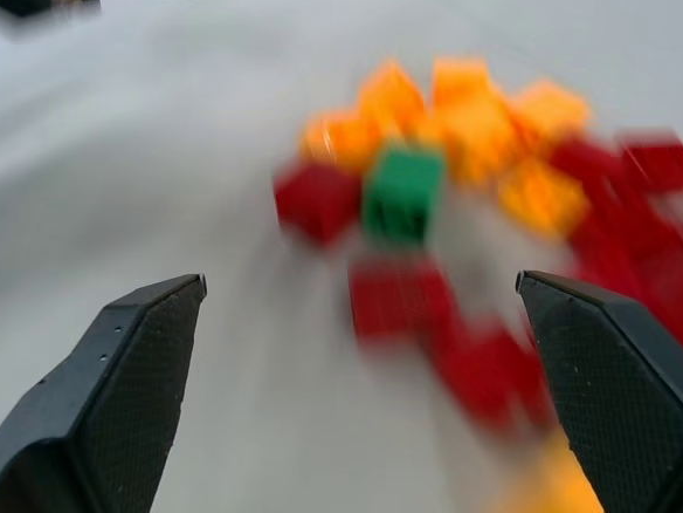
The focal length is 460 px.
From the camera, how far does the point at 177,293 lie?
0.091 metres

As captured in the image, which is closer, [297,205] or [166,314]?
[166,314]

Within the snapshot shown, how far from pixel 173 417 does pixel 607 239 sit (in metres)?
0.181

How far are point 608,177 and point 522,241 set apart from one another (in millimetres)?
47

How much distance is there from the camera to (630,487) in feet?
0.219

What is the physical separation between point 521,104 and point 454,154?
0.163 feet

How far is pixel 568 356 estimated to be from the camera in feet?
0.272

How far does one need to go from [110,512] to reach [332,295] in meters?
0.143

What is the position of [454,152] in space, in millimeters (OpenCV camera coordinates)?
(55, -51, 226)

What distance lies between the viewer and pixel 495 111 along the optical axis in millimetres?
231

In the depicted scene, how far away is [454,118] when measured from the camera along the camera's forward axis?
229mm

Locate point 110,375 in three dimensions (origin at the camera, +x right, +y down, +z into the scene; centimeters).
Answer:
(-3.1, 1.6, 6.2)

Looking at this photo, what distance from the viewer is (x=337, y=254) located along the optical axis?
21.6 centimetres

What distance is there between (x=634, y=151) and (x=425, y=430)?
166 mm

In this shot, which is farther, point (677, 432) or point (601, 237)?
point (601, 237)

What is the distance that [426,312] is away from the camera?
16.9 centimetres

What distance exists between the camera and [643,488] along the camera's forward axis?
6.5cm

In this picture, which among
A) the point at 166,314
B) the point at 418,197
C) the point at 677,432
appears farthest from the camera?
the point at 418,197

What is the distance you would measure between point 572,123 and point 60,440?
24.9 centimetres

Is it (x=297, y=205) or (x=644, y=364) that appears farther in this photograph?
(x=297, y=205)

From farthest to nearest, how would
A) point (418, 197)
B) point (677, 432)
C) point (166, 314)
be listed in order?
point (418, 197)
point (166, 314)
point (677, 432)

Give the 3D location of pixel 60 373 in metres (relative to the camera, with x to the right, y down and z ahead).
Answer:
(-0.040, 0.016, 0.064)

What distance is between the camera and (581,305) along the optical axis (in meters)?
0.080
